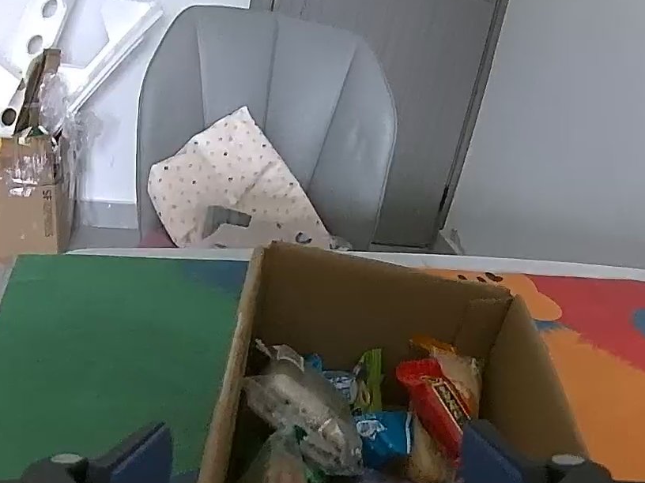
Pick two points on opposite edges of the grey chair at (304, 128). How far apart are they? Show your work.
Physical size: about 46.7 cm
Edges: (135, 118), (397, 134)
Size in pixels = sqrt((397 - 135)^2 + (134 - 118)^2) = 262 px
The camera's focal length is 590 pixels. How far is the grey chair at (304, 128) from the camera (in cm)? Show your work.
Distance from the camera = focal length * physical size / size in pixels = 590 * 46.7 / 262 = 105.2 cm
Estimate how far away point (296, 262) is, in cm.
33.0
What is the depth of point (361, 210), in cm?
108.5
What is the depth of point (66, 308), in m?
0.407
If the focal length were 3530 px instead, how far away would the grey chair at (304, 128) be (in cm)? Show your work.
Distance from the camera = focal length * physical size / size in pixels = 3530 * 46.7 / 262 = 629.2 cm
